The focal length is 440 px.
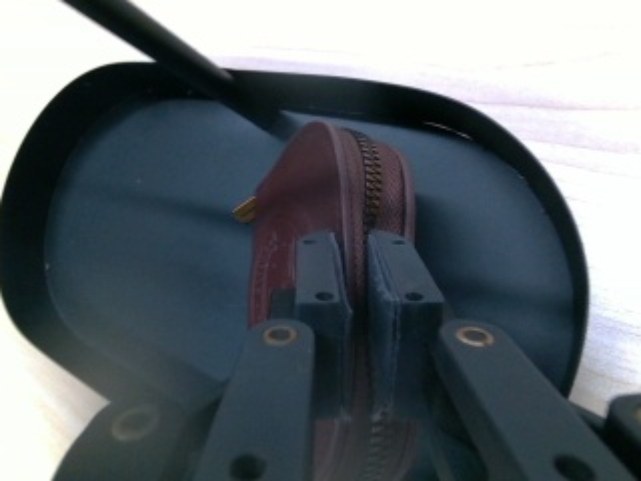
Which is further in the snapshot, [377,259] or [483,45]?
[483,45]

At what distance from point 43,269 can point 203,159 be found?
5.17 inches

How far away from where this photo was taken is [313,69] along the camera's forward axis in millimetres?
204

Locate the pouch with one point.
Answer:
(339, 189)

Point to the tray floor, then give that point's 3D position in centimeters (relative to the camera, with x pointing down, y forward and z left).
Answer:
[139, 249], at (0.5, 23.1, 9.7)

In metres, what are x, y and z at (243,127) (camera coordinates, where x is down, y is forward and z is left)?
(-0.056, 0.213, 0.038)

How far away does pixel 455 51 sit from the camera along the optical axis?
0.176 meters

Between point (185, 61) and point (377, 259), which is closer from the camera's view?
point (377, 259)

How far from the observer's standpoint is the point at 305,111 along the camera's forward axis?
197mm

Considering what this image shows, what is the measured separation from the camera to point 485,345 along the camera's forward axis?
0.069 m

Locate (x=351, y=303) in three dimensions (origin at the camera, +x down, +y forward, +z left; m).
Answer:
(0.014, 0.098, -0.007)

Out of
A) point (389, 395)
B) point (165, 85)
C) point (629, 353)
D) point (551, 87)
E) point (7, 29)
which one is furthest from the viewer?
point (7, 29)

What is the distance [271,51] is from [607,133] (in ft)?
0.497

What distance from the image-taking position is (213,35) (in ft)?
0.775

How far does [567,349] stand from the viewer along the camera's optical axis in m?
0.141

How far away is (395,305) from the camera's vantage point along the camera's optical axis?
0.079m

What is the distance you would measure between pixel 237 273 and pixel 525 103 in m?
0.137

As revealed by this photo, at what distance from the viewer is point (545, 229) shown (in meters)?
0.148

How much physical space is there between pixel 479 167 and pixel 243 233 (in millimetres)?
106
